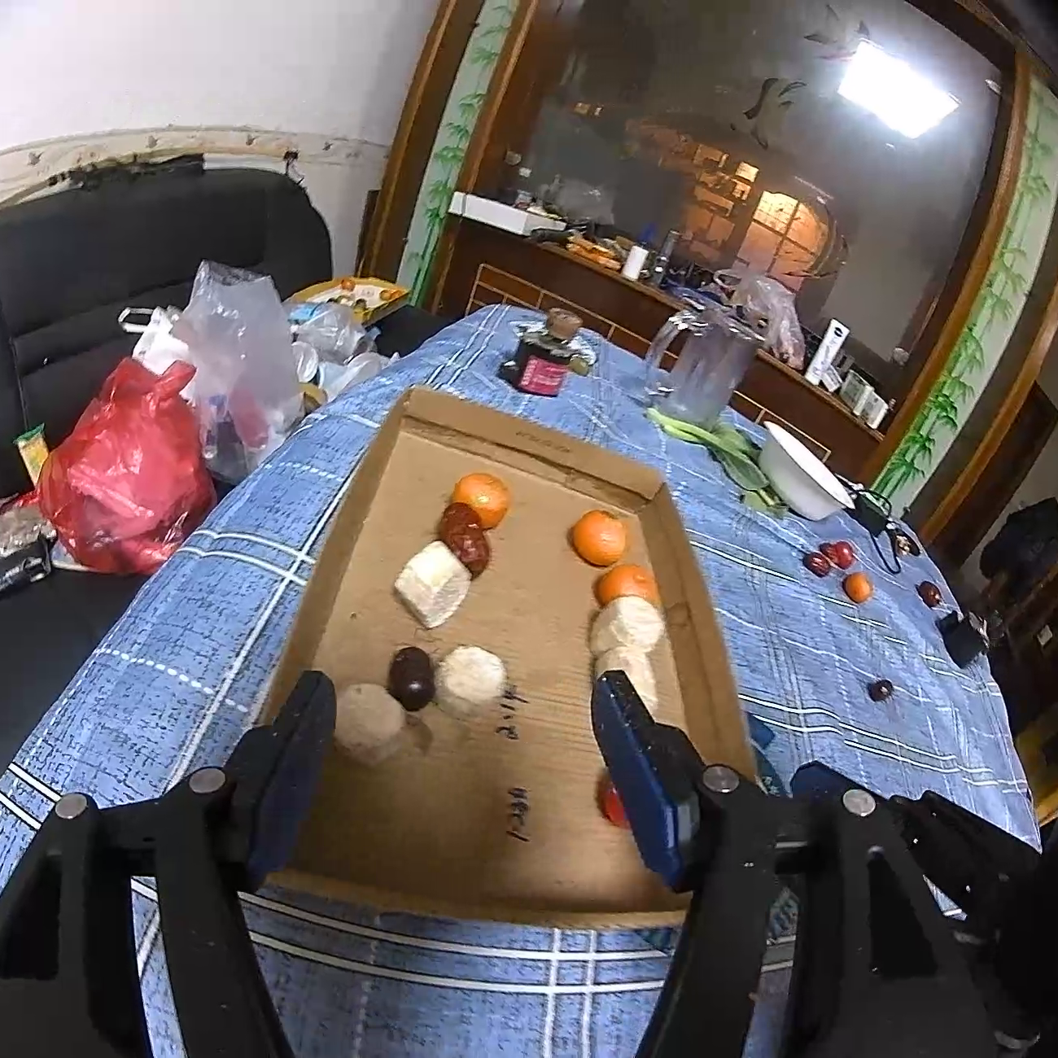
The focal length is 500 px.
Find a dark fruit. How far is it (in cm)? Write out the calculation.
Location: (410, 681)
Edges: (410, 647), (410, 711)
Apparent span = 711 − 647 = 64 px
True span ≈ 2.7 cm
Depth = focal length × true span ÷ apparent span = 500 × 2.7 ÷ 64 = 21.1 cm
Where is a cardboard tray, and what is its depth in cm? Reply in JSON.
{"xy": [410, 832], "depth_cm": 16.6}
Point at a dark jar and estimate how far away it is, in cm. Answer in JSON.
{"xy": [537, 369], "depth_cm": 46.7}
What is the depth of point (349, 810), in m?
0.165
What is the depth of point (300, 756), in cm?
8.7
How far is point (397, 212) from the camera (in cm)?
123.7
